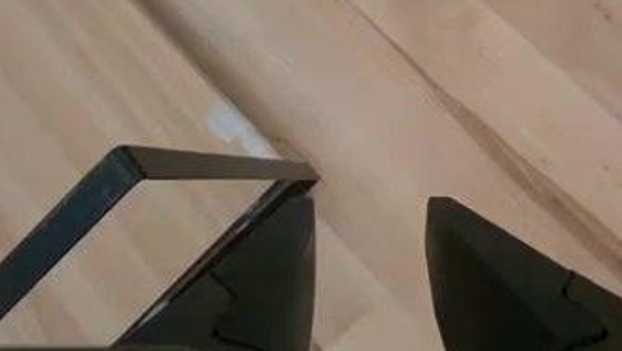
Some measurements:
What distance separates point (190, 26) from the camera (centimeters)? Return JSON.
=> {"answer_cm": 34.8}
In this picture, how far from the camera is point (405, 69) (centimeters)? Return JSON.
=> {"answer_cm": 31.5}
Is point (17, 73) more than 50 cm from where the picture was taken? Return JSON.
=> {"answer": false}
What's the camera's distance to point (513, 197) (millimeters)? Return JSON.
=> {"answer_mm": 299}
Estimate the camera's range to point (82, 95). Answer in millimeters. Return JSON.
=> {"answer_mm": 314}
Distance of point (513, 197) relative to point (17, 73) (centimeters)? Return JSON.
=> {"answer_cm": 27.0}
